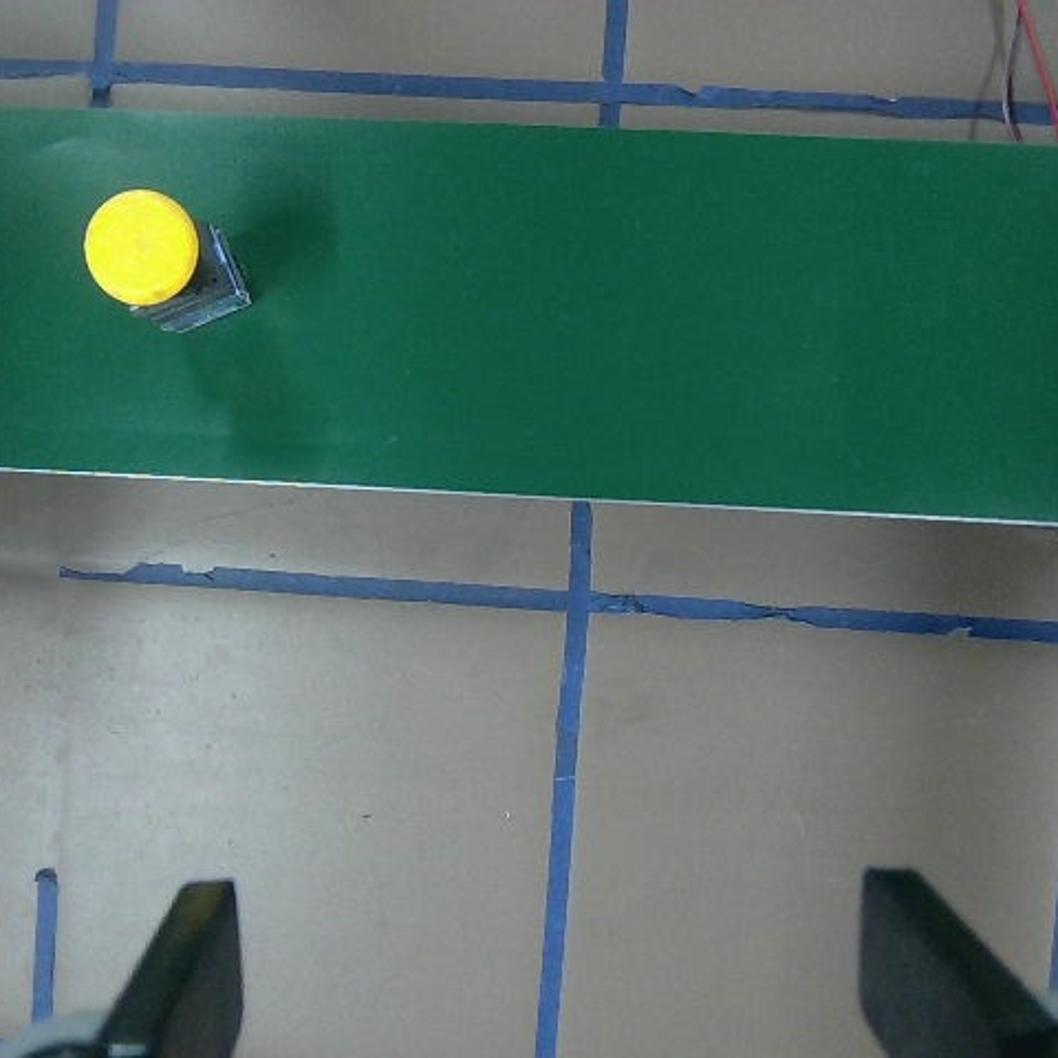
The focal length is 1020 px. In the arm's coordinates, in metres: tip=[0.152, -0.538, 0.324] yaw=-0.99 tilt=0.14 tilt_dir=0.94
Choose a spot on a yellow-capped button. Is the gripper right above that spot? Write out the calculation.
Yellow-capped button: at (139, 241)
Spot straight below the gripper: (531, 680)
Offset right in the image ≈ -0.133 m
Offset up in the image ≈ 0.167 m
Image right, in the arm's axes = (cos(yaw), sin(yaw)) = (cos(-0.99), sin(-0.99)) = (0.549, -0.836)
Image up, in the arm's axes = (-sin(yaw), cos(yaw)) = (0.836, 0.549)
Move = offset right × image right + offset up × image up = -0.133 × (0.549, -0.836) + 0.167 × (0.836, 0.549) = (0.067, 0.203) m
Goal = tip + move = (0.152, -0.538) + (0.067, 0.203) = (0.219, -0.335) m
Length of the move = √(0.067² + 0.203²) = 0.214 m
Lined up (within 0.02 m)? 0.214 ≥ 0.02, so no
